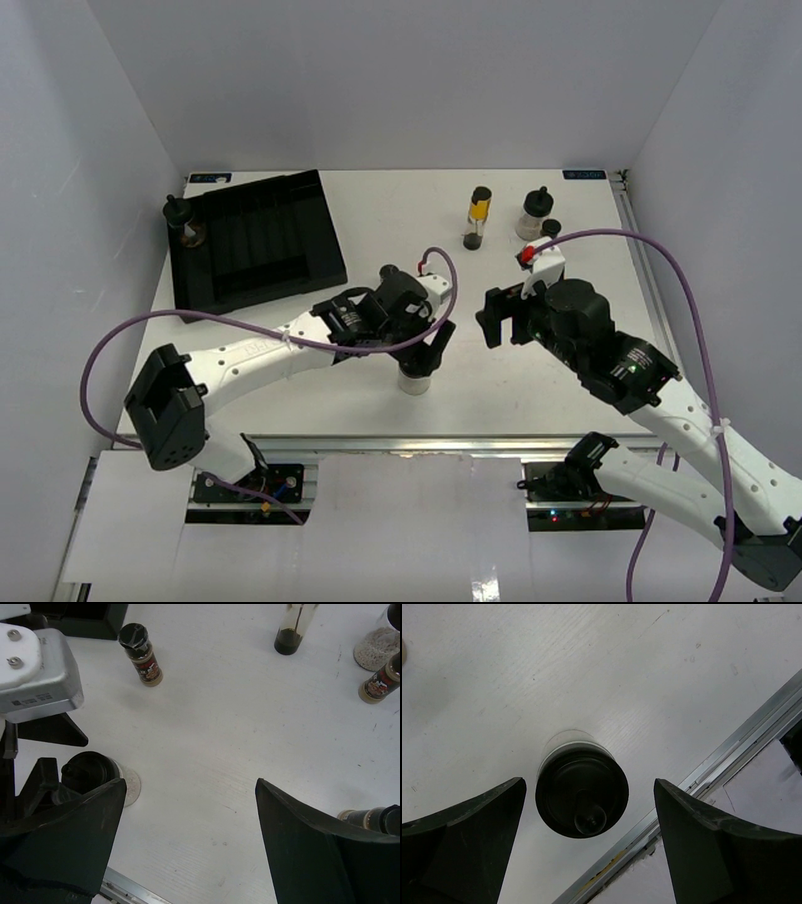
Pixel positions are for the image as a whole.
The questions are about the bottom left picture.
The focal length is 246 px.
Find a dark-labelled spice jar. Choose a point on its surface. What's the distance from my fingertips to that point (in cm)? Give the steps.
Where the fingertips would meet: at (189, 784), depth ≈ 14.9 cm
Dark-labelled spice jar: at (142, 655), depth ≈ 35.0 cm
Forward = object depth - fingertip depth = 35.0 - 14.9 = 20.1 cm
Right of the fingertips ≈ -7.6 cm
Down from the fingertips ≈ -16.3 cm
Distance = √(forward² + right² + down²) = √(20.1² + (-7.6)² + (-16.3)²) = 27.0 cm
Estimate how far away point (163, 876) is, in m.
0.35
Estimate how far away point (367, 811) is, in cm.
29.5
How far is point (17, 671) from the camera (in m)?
0.11
